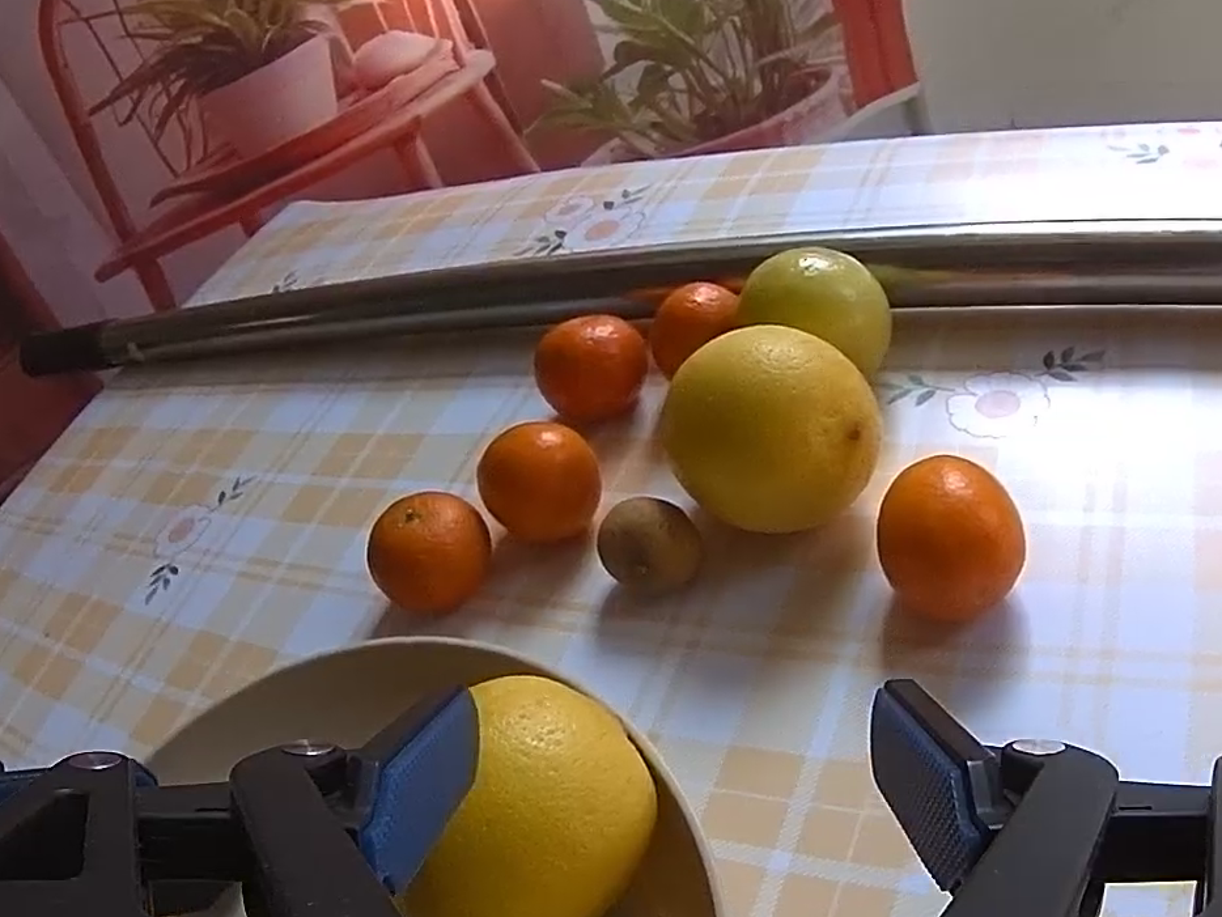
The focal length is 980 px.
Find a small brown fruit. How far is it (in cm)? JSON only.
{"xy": [649, 544], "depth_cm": 25.6}
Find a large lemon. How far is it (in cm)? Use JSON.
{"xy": [769, 427], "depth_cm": 23.9}
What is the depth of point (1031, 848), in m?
0.078
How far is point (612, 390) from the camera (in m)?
0.319
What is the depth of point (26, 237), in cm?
80.5
